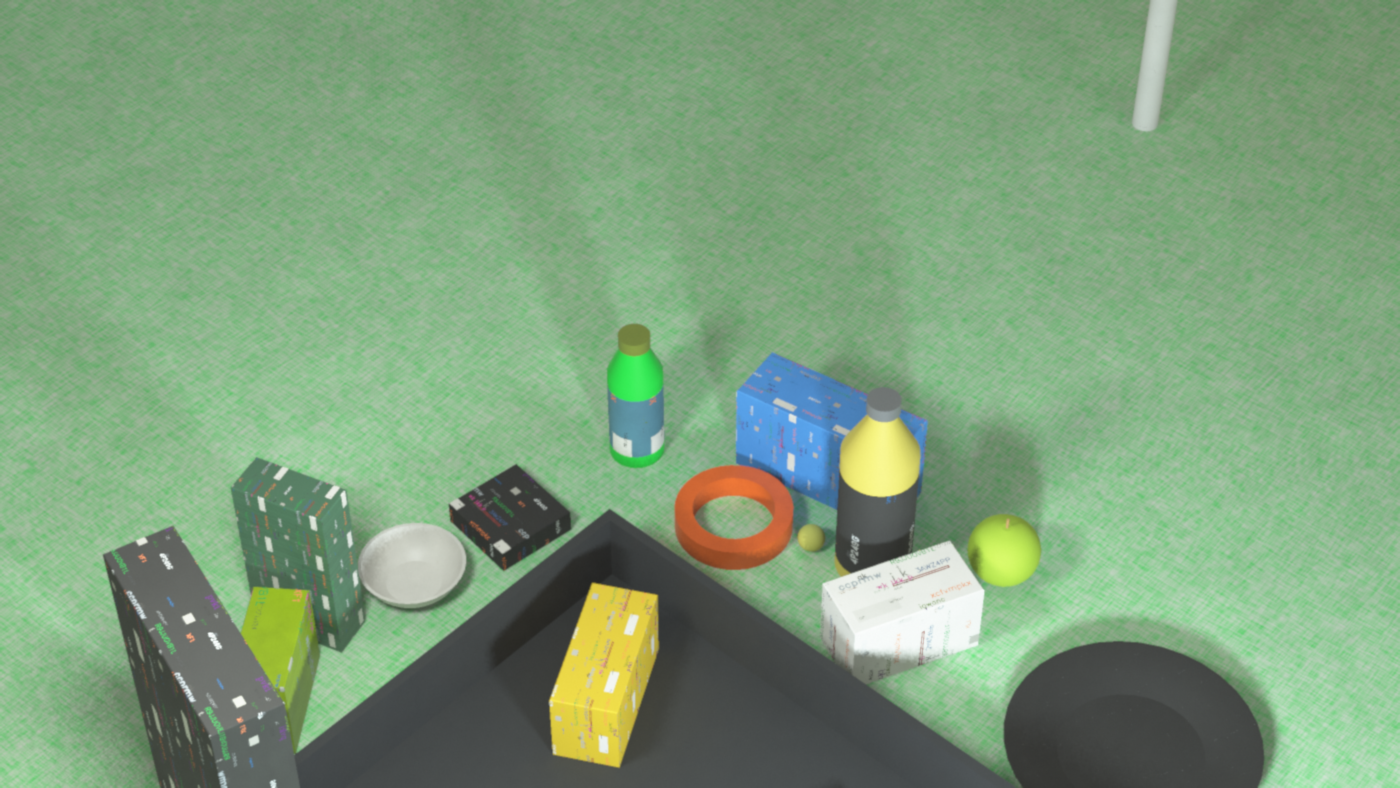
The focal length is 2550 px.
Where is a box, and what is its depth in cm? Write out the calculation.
Position in the image: (901, 613)
Endpoints: (822, 641), (980, 586)
Apparent span = √((980 − 822)² + (641 − 586)²) = 167 px
Real span ≈ 14.7 cm
Distance from the camera = focal length × real span / apparent span = 2550 × 14.7 / 167 = 224.5 cm
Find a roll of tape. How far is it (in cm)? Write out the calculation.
Position in the image: (739, 548)
Endpoints: (674, 517), (792, 517)
Apparent span = 792 − 674 = 118 px
Real span ≈ 10.8 cm
Distance from the camera = focal length × real span / apparent span = 2550 × 10.8 / 118 = 233.4 cm
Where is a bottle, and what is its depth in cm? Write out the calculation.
Position in the image: (876, 487)
Endpoints: (839, 480), (917, 485)
Apparent span = √((917 − 839)² + (485 − 480)²) = 78 px
Real span ≈ 6.8 cm
Distance from the camera = focal length × real span / apparent span = 2550 × 6.8 / 78 = 222.3 cm
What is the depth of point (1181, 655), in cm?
221.7
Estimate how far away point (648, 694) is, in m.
2.21
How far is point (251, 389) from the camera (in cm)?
248.2
